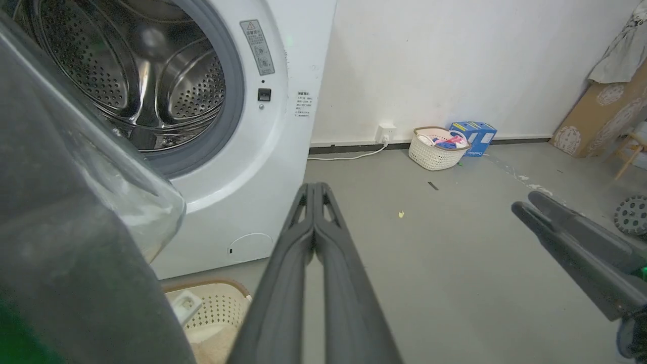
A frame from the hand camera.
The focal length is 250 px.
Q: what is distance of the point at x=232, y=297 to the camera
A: 19.3 inches, roughly.
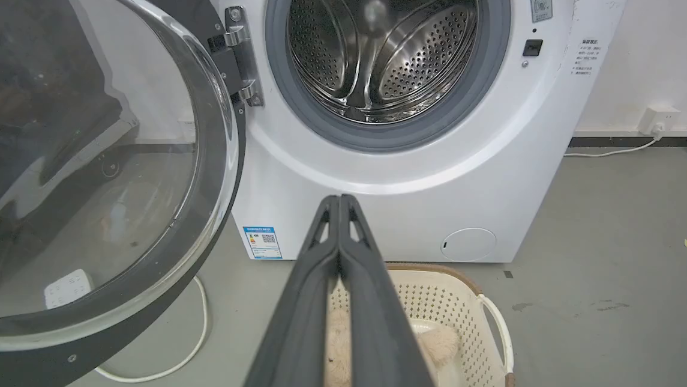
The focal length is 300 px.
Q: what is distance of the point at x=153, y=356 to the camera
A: 22.8 inches, roughly.
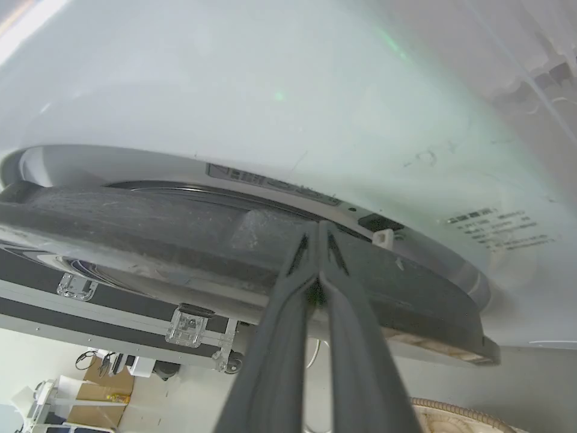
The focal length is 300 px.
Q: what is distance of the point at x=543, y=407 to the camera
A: 16.4 inches, roughly.
